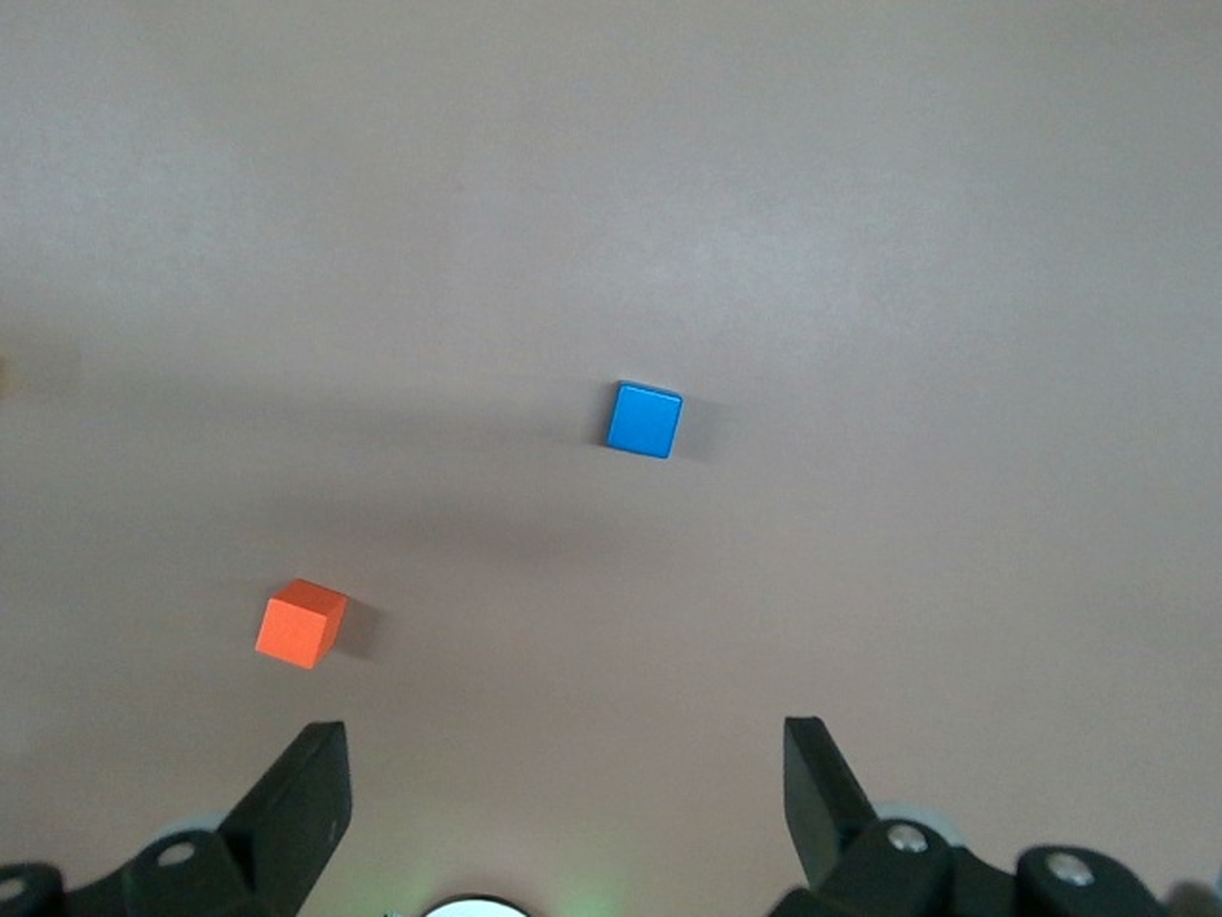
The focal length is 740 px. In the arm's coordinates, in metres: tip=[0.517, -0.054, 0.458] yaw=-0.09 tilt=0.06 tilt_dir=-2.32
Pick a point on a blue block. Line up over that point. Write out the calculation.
Blue block: pixel (646, 411)
Where the gripper would land: (616, 449)
Gap right in the picture ≈ 0.023 m
Gap up in the picture ≈ 0.030 m
Picture right, in the arm's axes = (cos(yaw), sin(yaw)) = (cos(-0.09), sin(-0.09)) = (0.996, -0.090)
Picture up, in the arm's axes = (-sin(yaw), cos(yaw)) = (0.090, 0.996)
Move = gap right * picture right + gap up * picture up = 0.023 * (0.996, -0.090) + 0.030 * (0.090, 0.996) = (0.026, 0.028) m
Goal = tip + move = (0.517, -0.054) + (0.026, 0.028) = (0.543, -0.026) m
Length of the move = sqrt(0.026^2 + 0.028^2) = 0.038 m
Lined up before moving (within 0.02 m)? 0.038 >= 0.02, so no
